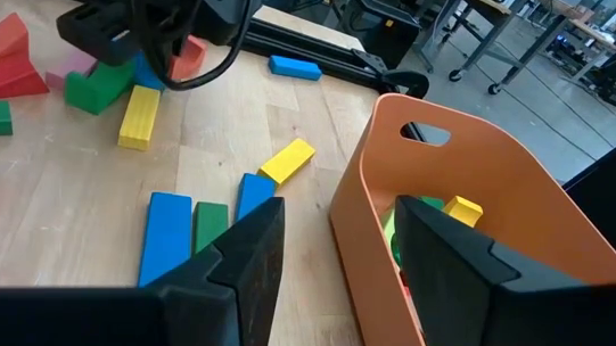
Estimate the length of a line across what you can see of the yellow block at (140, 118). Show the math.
Actual size ≈ 2.3 cm
Endpoints: (126, 115), (153, 121)
Apparent size = √((153 - 126)² + (121 - 115)²) = 28 px
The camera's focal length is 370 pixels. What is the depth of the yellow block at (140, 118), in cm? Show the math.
Distance from the camera = focal length · actual size / apparent size = 370 · 2.3 / 28 = 30.4 cm
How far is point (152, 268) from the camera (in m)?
0.230
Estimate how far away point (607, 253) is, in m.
0.280
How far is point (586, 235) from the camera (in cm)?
29.4
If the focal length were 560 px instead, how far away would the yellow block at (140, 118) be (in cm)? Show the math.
Distance from the camera = focal length · actual size / apparent size = 560 · 2.3 / 28 = 46.0 cm
